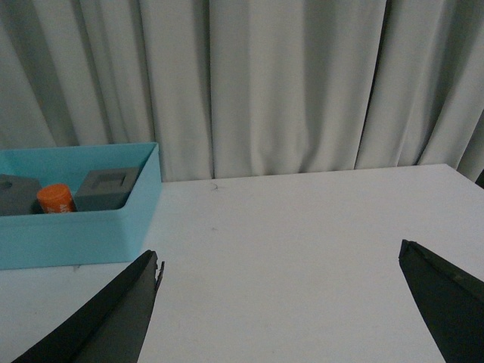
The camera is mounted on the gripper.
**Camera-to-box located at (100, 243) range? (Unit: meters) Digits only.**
0.434

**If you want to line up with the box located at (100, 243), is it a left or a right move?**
left

